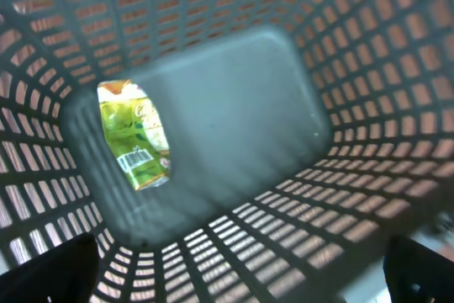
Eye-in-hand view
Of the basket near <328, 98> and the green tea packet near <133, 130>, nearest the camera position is the green tea packet.
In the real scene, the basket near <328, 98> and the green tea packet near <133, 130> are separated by 0.287 m, point to point.
